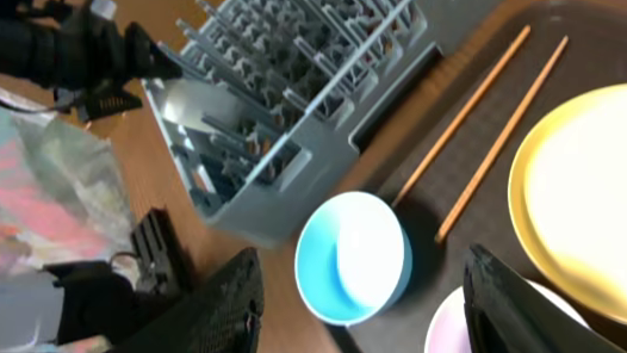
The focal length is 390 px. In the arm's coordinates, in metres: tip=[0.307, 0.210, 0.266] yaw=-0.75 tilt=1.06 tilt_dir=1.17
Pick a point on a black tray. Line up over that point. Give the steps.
Black tray: pixel (622, 50)
Where the gripper would land: (537, 337)
Offset right in the image ≈ 0.123 m
Offset up in the image ≈ 0.231 m
Image right, in the arm's axes = (cos(yaw), sin(yaw)) = (cos(-0.75), sin(-0.75)) = (0.732, -0.682)
Image up, in the arm's axes = (-sin(yaw), cos(yaw)) = (0.682, 0.732)
Move = offset right × image right + offset up × image up = 0.123 × (0.732, -0.682) + 0.231 × (0.682, 0.732) = (0.248, 0.085) m
New position = tip + move = (0.307, 0.210) + (0.248, 0.085) = (0.555, 0.295) m
Length of the move = √(0.248² + 0.085²) = 0.262 m
Lined up to begin with (within 0.02 m)? 0.262 ≥ 0.02, so no
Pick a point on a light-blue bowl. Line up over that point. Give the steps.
Light-blue bowl: pixel (354, 248)
Where the gripper would land: (537, 337)
Offset right in the image ≈ -0.163 m
Offset up in the image ≈ 0.086 m
Image right, in the arm's axes = (cos(yaw), sin(yaw)) = (cos(-0.75), sin(-0.75)) = (0.732, -0.682)
Image up, in the arm's axes = (-sin(yaw), cos(yaw)) = (0.682, 0.732)
Move = offset right × image right + offset up × image up = -0.163 × (0.732, -0.682) + 0.086 × (0.682, 0.732) = (-0.061, 0.174) m
New position = tip + move = (0.307, 0.210) + (-0.061, 0.174) = (0.246, 0.384) m
Length of the move = √((-0.061)² + 0.174²) = 0.184 m
Lined up to begin with (within 0.02 m)? 0.184 ≥ 0.02, so no
